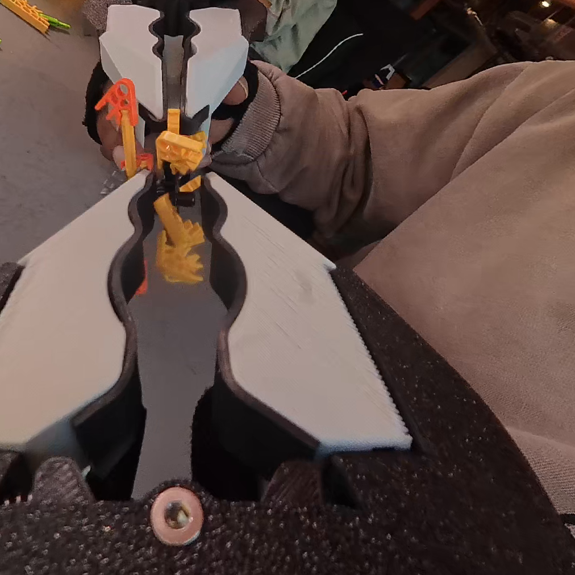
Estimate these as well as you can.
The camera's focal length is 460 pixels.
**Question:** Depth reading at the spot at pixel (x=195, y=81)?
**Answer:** ~154 mm

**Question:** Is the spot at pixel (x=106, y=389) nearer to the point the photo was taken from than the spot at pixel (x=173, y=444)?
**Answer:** yes

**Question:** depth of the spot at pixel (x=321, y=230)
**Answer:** ~492 mm

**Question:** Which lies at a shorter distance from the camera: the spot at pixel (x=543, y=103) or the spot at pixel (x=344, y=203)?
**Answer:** the spot at pixel (x=543, y=103)

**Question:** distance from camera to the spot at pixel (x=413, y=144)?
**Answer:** ~421 mm

